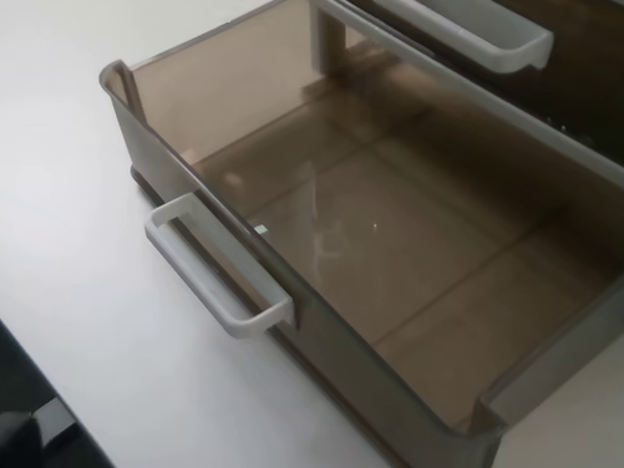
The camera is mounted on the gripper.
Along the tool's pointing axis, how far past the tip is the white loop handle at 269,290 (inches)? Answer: About 10.3 in
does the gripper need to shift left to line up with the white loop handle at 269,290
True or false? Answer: True
